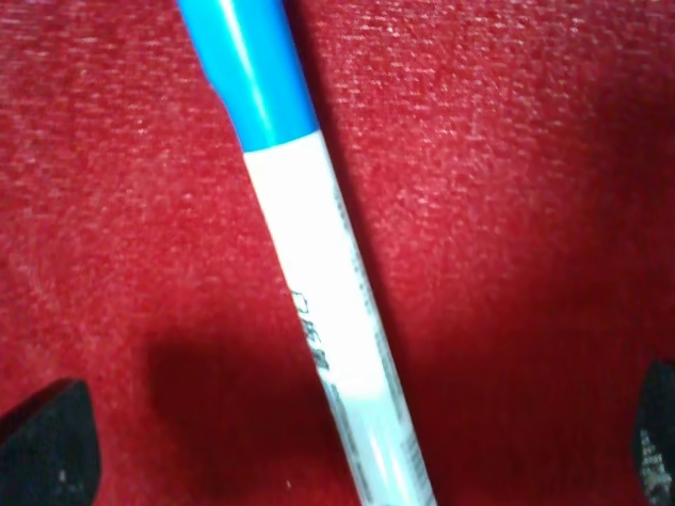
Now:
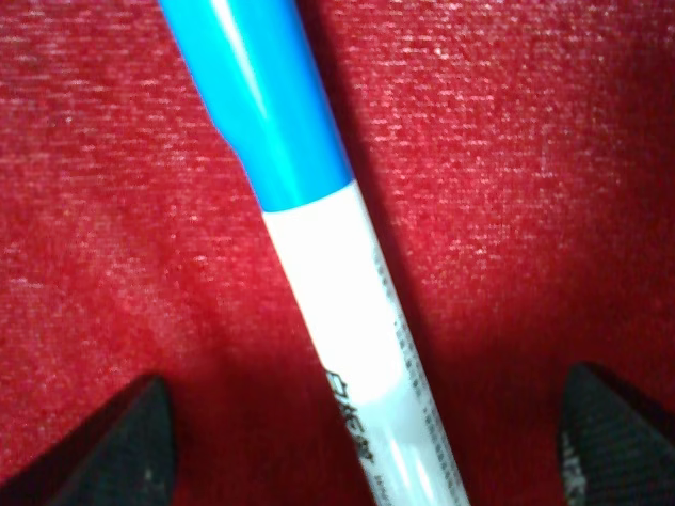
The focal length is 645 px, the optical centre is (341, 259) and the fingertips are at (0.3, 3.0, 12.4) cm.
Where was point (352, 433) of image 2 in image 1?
[312, 347]
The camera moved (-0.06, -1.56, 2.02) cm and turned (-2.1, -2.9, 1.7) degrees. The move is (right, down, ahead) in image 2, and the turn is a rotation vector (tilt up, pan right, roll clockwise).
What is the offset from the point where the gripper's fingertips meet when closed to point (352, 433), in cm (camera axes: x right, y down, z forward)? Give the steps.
Same point in image 1: (312, 347)
Lens distortion: small
With the camera's turn undone = (312, 347) rotated by (2.1, 2.9, -1.7) degrees = (347, 323)
Shift in y = 323 - 433 = -110 px
Pixels from centre = 323 - 259 = 64 px
Depth = (focal length · move down - pixels from centre · move ahead) / shift = (645 · (-1.56) - 64 · 2.02) / (-110) = (-1006.2 - 129.28) / (-110) = -1135.48 / (-110) = 10.3 cm
Right of the camera = (x - centre x) · depth / focal length = (352 - 341) · 10.3 / 645 = 0.2 cm
Down from the camera = (y - centre y) · depth / focal length = (433 - 259) · 10.3 / 645 = 2.8 cm
From the fingertips = (right, down, depth) - fingertips = (0.2, 2.8, 10.3) - (0.3, 3.0, 12.4) = (-0.1, -0.2, -2.1) cm
If I closed now, would that point be between the fingertips? yes
